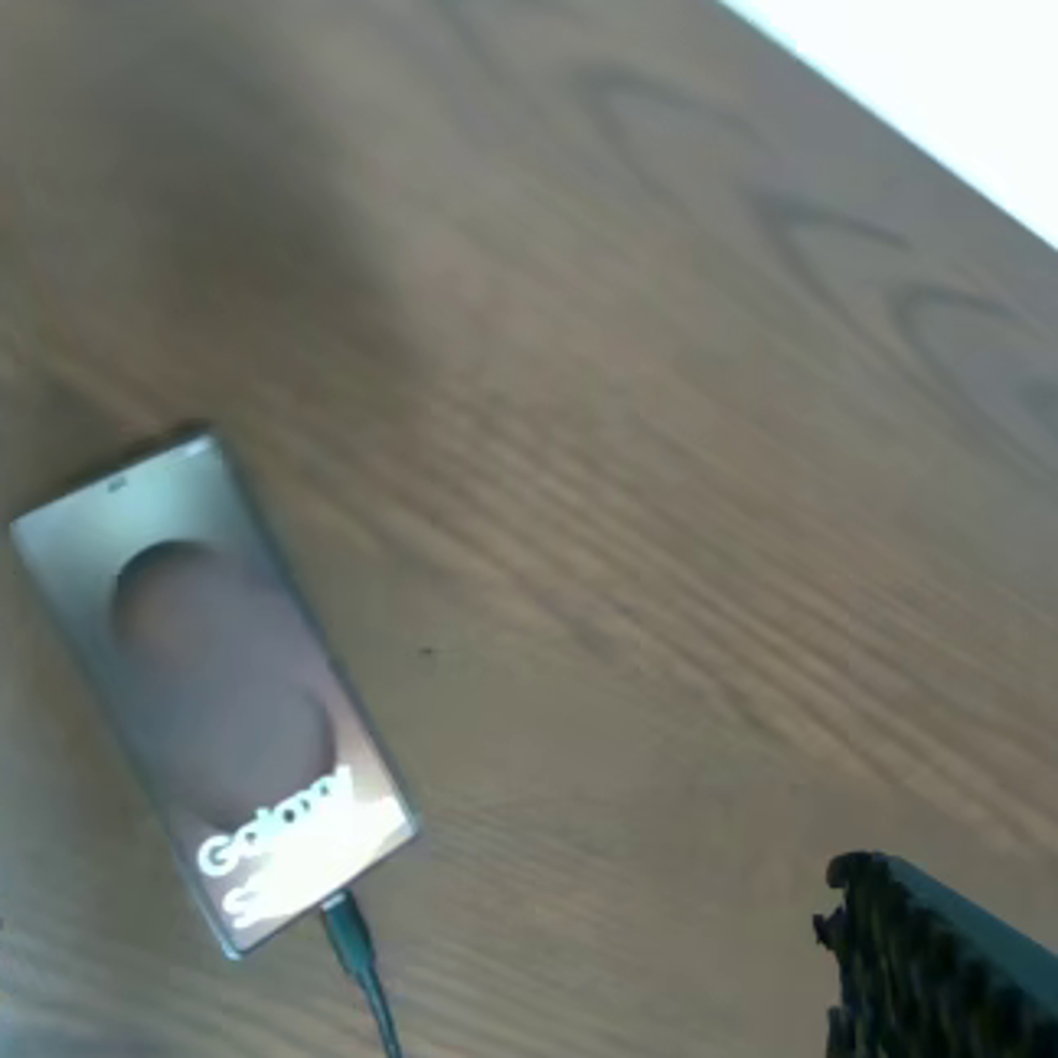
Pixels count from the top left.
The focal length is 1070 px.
The physical width of the phone comes out to 0.07 meters.
The actual length of the phone is close to 0.16 meters.
From where the picture was taken, the phone is about 0.36 meters away.
